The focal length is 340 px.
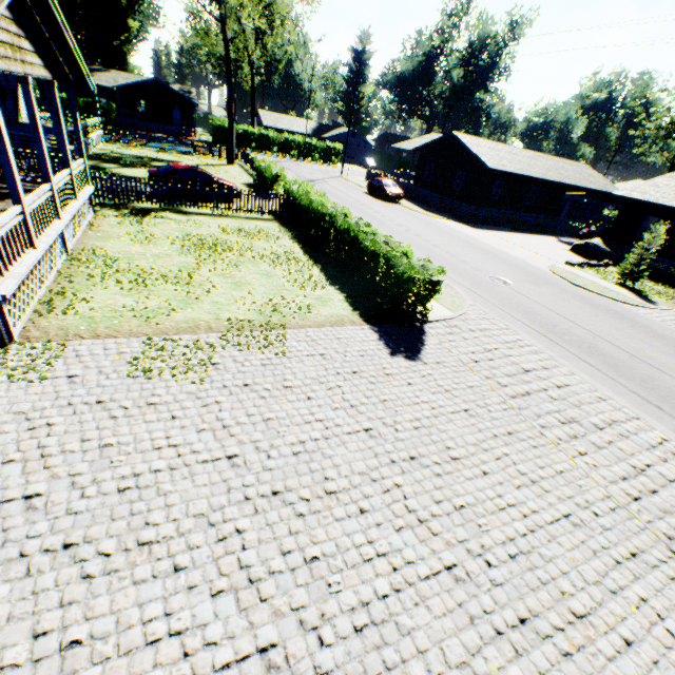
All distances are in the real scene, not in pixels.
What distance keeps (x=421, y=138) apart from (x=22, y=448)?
1889 inches

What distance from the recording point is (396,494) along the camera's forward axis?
5371 millimetres

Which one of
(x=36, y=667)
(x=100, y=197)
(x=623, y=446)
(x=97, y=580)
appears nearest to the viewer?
(x=36, y=667)

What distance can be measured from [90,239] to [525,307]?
16632mm

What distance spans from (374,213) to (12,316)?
75.4 ft

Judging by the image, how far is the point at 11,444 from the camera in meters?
4.93

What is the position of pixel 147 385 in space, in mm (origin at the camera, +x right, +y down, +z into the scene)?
(-3616, 911, 6410)

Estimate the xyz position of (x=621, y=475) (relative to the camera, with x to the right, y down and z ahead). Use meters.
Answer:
(5.55, 2.69, 6.59)

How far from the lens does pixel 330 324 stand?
9.73 metres

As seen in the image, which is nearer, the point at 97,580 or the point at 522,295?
the point at 97,580

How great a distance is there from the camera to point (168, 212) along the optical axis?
1616cm

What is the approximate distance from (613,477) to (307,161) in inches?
2177

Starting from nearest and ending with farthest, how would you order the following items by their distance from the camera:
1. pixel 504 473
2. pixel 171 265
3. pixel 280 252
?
pixel 504 473, pixel 171 265, pixel 280 252

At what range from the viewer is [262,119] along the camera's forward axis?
62.7 meters

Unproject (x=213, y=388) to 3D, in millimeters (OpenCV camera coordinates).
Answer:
(-2444, 1009, 6656)

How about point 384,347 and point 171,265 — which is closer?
point 384,347

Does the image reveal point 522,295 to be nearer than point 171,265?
No

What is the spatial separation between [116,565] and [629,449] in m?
9.41

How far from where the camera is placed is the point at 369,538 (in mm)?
4699

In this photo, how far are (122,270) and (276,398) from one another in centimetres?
697

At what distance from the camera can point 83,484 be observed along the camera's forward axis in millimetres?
4629

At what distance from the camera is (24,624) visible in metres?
3.36

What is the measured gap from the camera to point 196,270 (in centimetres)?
1123
